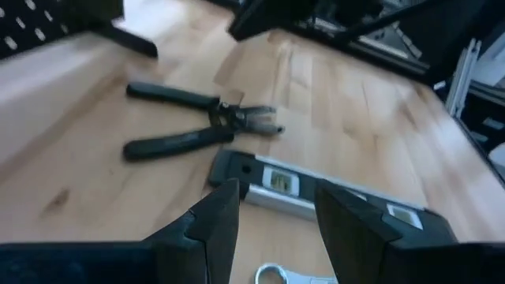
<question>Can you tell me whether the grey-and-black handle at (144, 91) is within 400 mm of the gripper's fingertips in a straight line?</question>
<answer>yes</answer>
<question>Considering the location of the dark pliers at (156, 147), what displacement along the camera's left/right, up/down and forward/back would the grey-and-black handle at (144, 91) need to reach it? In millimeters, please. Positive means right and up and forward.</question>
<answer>30, -55, -46</answer>
